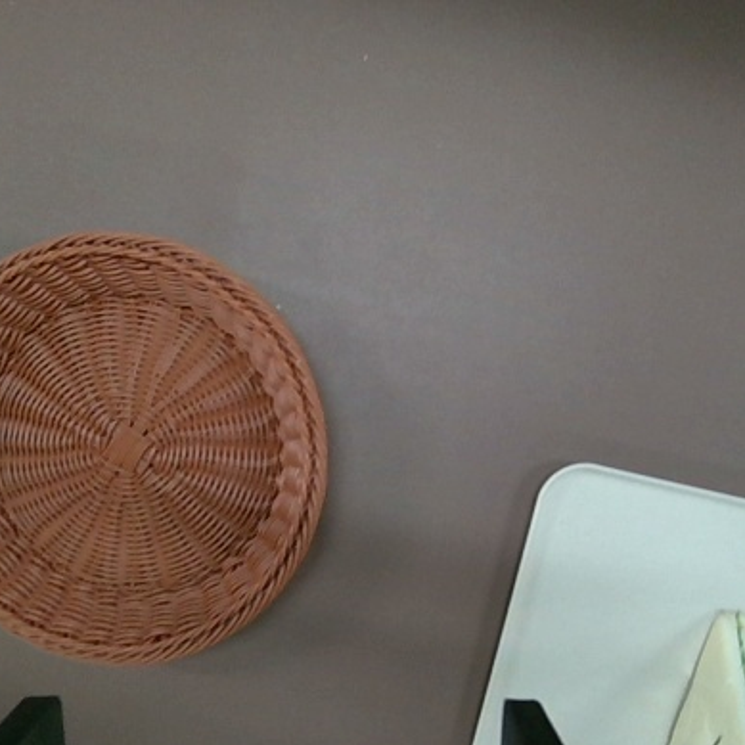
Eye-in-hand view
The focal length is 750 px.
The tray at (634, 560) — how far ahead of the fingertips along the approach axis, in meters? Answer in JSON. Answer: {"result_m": 0.375}
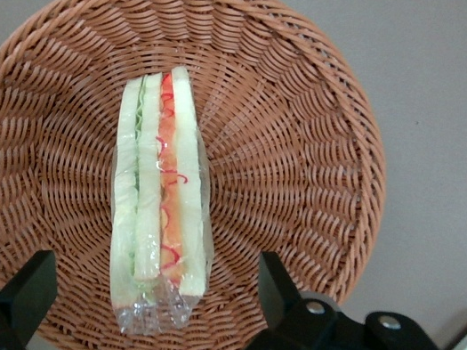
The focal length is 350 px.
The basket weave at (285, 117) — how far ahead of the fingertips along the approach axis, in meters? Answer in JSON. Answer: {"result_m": 0.109}
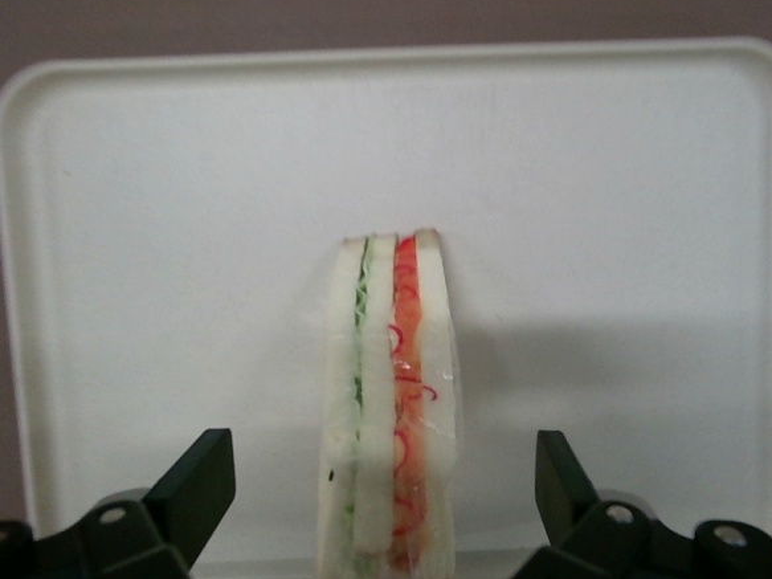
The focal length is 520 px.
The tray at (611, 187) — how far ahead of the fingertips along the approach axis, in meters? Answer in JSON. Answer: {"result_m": 0.098}
